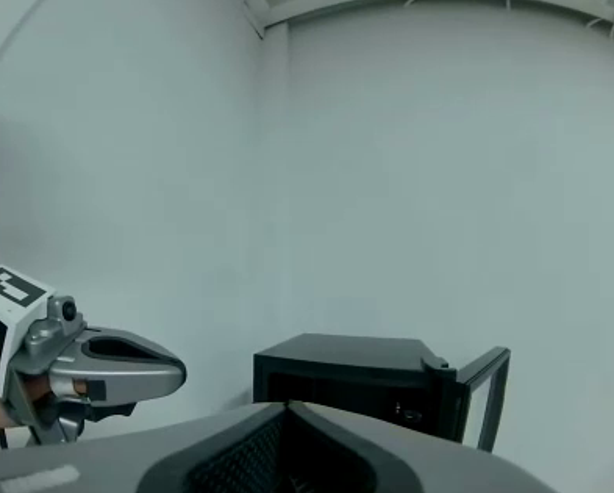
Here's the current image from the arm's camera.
**In terms of distance to the camera, which is greater: the cabinet near (360, 373) or point (257, 197)?**
point (257, 197)

**If you stretched a string from the cabinet near (360, 373) straight to point (196, 151), how long would it be in centimetres?**
80.0 cm

**Which is farther from the spot the photo was taken from, point (196, 151) or point (310, 207)?**
point (310, 207)

**Need to know the nearer one: point (180, 161) or point (486, 140).**
point (180, 161)

**depth from camera for point (344, 196)
(in centimetres)**
91.8 cm

**So how far away from us is point (435, 183) in this picture in centimetres?**
82.3 cm

